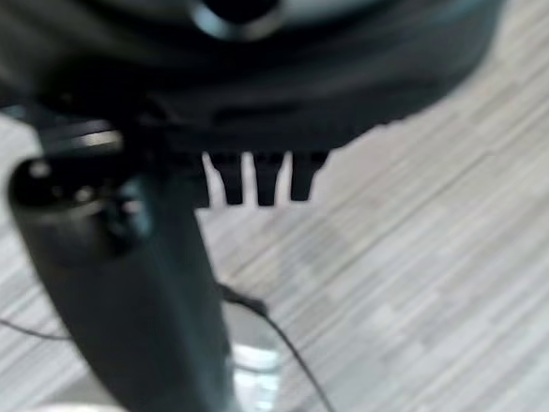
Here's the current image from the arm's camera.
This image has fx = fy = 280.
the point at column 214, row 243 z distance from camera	56 centimetres
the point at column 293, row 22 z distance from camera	4 centimetres
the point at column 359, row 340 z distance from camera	56 centimetres
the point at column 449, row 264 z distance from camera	58 centimetres
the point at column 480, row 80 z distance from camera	58 centimetres
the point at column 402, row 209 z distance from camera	57 centimetres
